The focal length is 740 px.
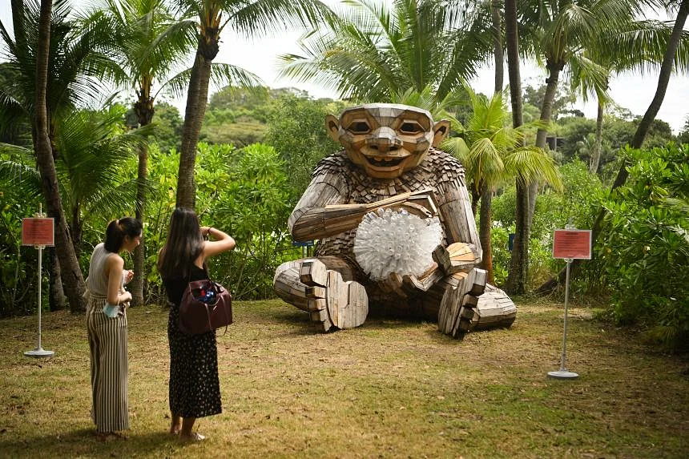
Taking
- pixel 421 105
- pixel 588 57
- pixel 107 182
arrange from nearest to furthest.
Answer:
pixel 107 182
pixel 421 105
pixel 588 57

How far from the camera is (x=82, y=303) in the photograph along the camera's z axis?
862 centimetres

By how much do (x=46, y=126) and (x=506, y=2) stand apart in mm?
6097

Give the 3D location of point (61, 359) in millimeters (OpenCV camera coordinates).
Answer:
(-2401, 1101, 6250)

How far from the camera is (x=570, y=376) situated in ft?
17.9

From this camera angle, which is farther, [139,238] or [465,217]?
[465,217]

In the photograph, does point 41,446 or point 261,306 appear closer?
point 41,446

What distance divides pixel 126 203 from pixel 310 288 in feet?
11.7

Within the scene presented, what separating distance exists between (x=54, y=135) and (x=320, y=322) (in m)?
4.12

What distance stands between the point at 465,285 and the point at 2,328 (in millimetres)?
5087

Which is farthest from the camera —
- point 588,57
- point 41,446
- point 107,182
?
point 588,57

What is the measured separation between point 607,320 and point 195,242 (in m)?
5.80

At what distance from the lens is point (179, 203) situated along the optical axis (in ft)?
28.4

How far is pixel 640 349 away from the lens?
662cm

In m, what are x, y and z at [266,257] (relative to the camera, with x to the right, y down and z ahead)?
(-1.14, 0.41, 10.78)

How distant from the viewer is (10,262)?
365 inches

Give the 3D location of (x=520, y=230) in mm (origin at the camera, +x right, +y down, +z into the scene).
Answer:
(2520, 11, 10562)

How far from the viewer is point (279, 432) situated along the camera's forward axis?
13.8ft

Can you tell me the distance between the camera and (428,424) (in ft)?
14.1

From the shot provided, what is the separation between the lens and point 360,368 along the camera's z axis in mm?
5734

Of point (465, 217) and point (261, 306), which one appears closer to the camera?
point (465, 217)

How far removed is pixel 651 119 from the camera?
998 cm

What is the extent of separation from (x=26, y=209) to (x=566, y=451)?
784 cm
